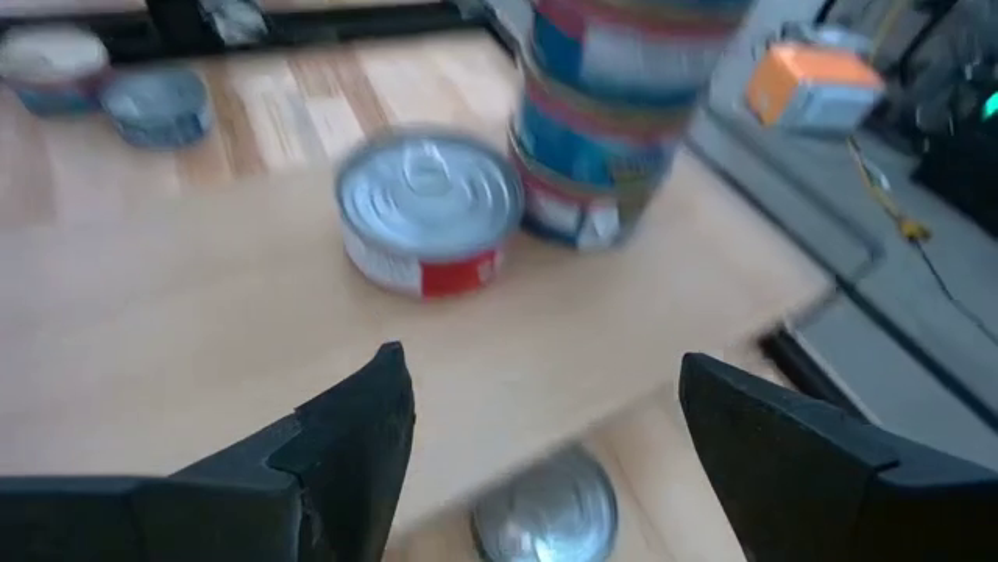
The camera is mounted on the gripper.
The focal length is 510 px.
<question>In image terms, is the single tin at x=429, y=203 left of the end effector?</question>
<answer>yep</answer>
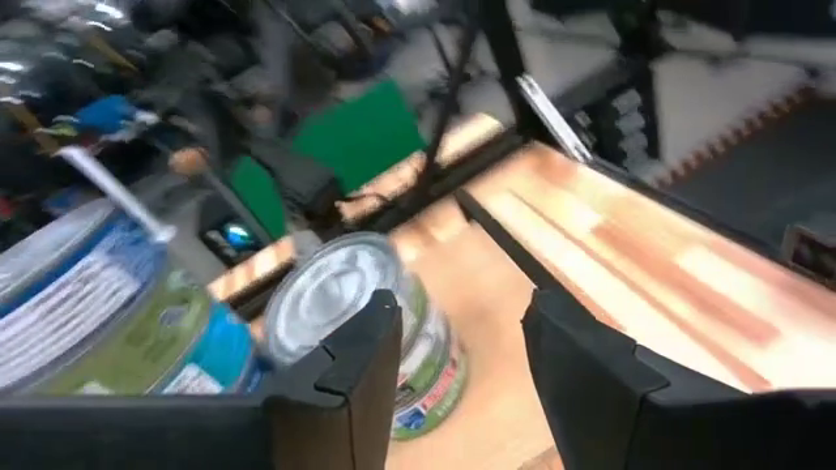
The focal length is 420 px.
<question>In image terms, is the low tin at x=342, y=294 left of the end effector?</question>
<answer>yep</answer>
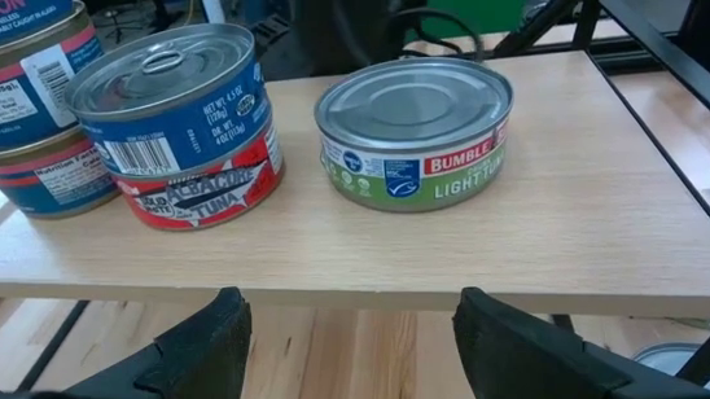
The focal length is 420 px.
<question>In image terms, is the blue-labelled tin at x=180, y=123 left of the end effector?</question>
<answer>yep</answer>
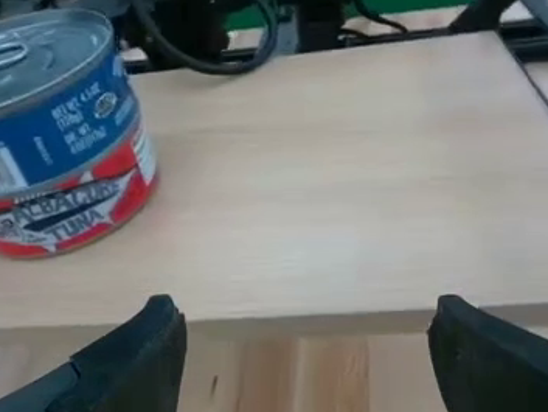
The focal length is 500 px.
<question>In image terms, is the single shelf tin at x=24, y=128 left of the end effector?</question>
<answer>yep</answer>
